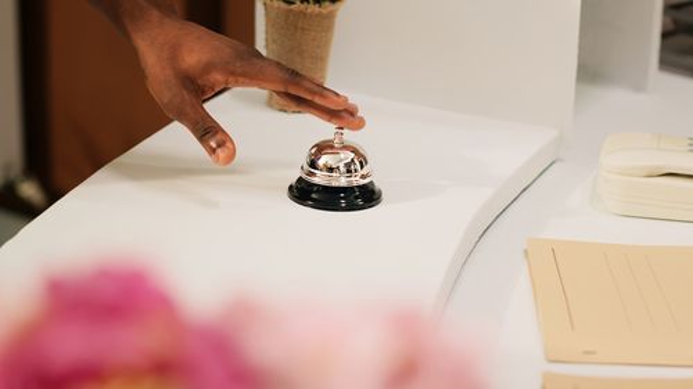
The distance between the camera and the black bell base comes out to 1.60 meters.
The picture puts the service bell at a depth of 1.60 meters.
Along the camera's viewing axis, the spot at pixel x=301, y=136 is 1.80 meters out.
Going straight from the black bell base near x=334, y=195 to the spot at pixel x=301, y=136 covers 0.21 meters.
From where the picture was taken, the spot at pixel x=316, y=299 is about 1.43 meters away.
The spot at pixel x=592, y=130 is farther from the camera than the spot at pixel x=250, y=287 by 0.50 meters.
